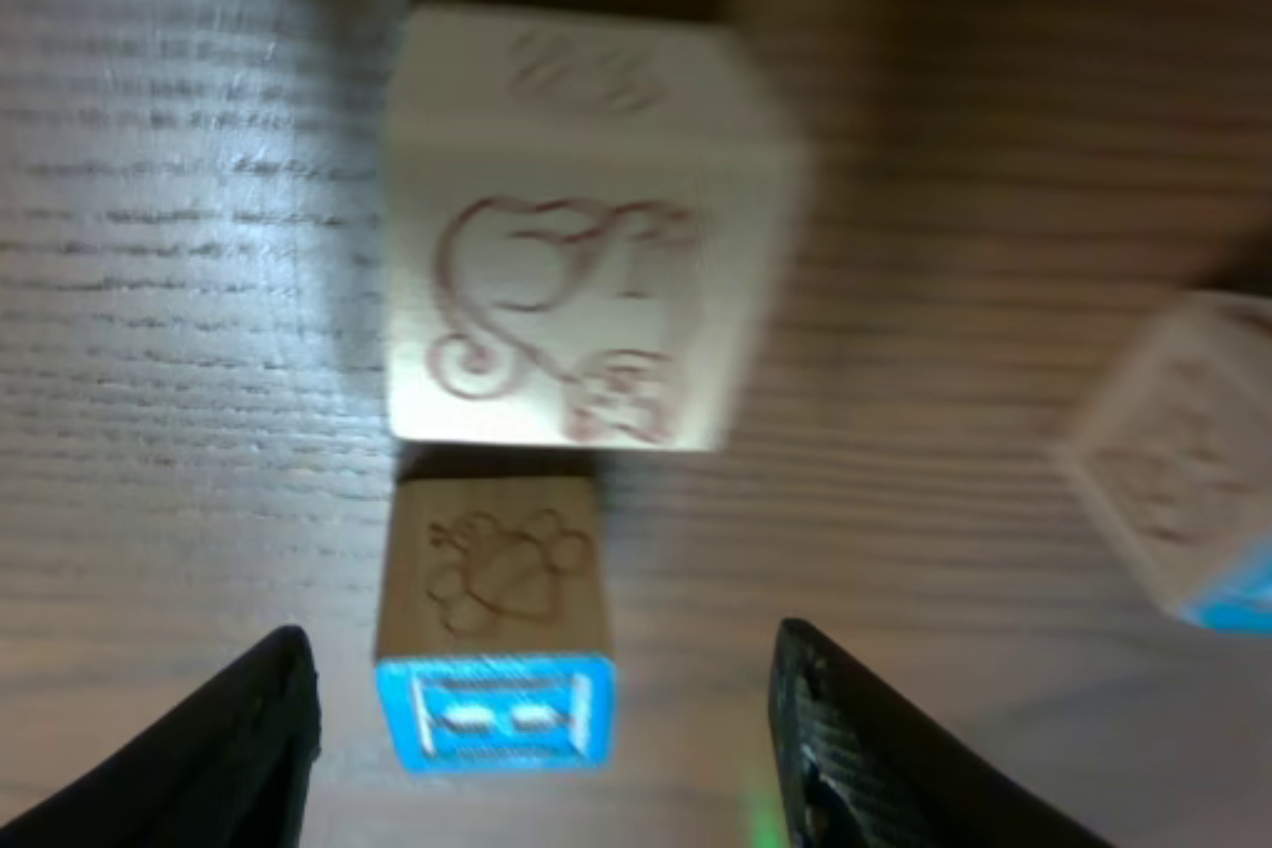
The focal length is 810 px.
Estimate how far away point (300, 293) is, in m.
0.098
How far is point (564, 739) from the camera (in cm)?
11.4
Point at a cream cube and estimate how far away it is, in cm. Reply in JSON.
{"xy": [1198, 447], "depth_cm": 9.7}
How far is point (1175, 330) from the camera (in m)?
0.103
